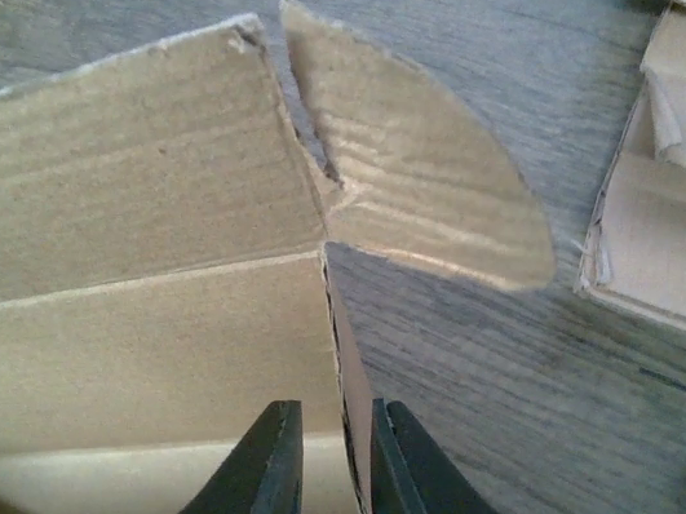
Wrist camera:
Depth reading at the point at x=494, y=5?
0.248 m
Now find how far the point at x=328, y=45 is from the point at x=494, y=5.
0.214 m
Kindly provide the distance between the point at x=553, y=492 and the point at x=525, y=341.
0.050 m
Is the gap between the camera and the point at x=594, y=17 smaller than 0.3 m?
Yep
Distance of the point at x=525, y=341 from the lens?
0.184 m
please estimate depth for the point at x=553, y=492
0.164 m
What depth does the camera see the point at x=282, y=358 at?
0.120 m
